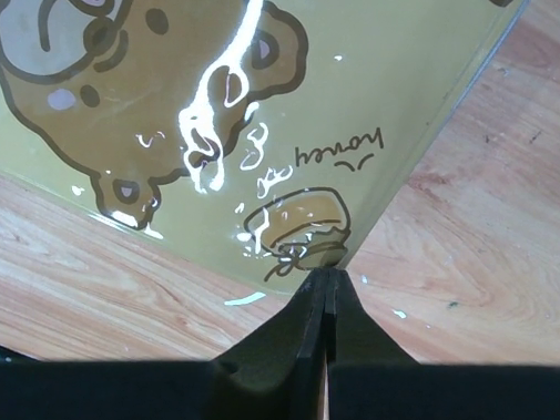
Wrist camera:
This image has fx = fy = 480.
Tell me the distance from the camera to the surface at <495, 98>.
(A) 12.6 inches (B) 6.7 inches (C) 3.6 inches (D) 1.9 inches
B

How far from the surface at <445, 289> is the surface at <404, 275>?
(A) 0.4 inches (B) 0.8 inches (C) 0.2 inches
B

What is the true 3D distance from the surface at <495, 98> to the surface at <2, 81>?
(A) 11.8 inches (B) 3.3 inches (C) 6.2 inches (D) 1.7 inches
C

Depth reading at the surface at <93, 214>?
(A) 2.9 inches (B) 6.2 inches
B

Could you work out the distance between the surface at <174, 183> and the surface at <93, 214>?
(A) 1.2 inches (B) 1.9 inches
A

the depth at the surface at <404, 275>?
(A) 5.1 inches (B) 8.5 inches
B

